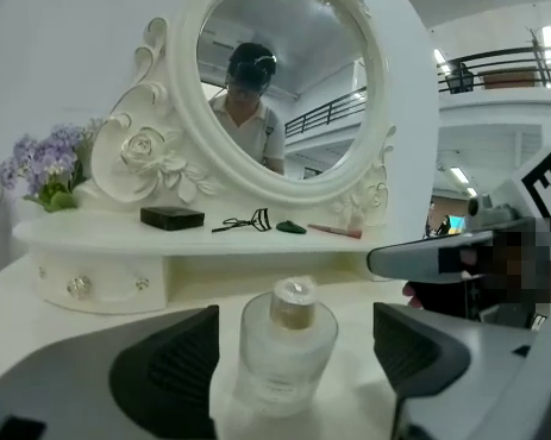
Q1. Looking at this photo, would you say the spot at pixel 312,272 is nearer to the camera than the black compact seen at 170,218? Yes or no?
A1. No

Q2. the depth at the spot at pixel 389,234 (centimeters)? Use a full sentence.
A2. The distance between the lens and the spot at pixel 389,234 is 52.4 centimeters.

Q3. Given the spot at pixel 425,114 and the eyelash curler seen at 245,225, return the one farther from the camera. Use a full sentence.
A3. In this photo, of the spot at pixel 425,114 and the eyelash curler seen at 245,225, the more distant one is the spot at pixel 425,114.

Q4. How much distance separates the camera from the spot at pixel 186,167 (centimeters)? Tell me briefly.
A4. The depth of the spot at pixel 186,167 is 26.2 centimeters.

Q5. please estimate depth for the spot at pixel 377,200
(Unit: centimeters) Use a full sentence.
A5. The range from the camera to the spot at pixel 377,200 is 44.6 centimeters.

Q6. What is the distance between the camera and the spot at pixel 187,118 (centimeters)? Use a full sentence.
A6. From the lens, the spot at pixel 187,118 is about 23.6 centimeters away.

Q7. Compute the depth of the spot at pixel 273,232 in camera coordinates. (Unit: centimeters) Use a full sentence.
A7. From the viewpoint of this photo, the spot at pixel 273,232 is 28.1 centimeters away.

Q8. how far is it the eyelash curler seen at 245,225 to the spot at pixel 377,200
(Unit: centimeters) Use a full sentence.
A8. The distance separating the eyelash curler seen at 245,225 and the spot at pixel 377,200 is roughly 37.9 centimeters.

